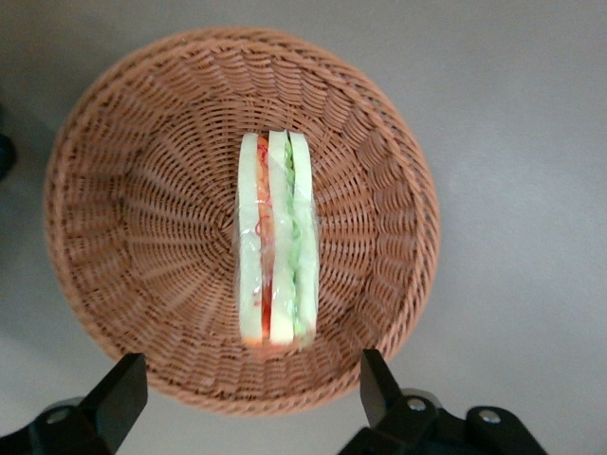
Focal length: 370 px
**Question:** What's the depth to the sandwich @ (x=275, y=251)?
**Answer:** about 24.1 centimeters

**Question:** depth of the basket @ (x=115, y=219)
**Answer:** about 30.9 centimeters

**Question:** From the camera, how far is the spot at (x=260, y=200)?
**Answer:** about 24.2 centimeters

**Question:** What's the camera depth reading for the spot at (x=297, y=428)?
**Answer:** about 36.7 centimeters

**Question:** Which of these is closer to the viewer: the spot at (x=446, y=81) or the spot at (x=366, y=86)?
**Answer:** the spot at (x=366, y=86)

